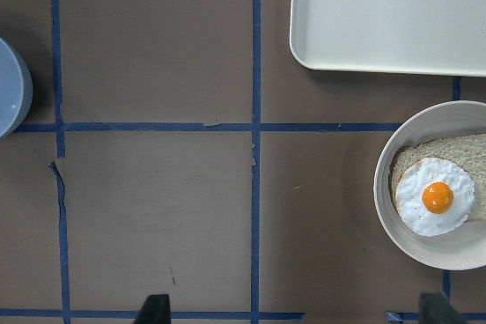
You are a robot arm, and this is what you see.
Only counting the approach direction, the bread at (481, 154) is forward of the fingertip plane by 0.321 m.
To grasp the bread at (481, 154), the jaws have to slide right.
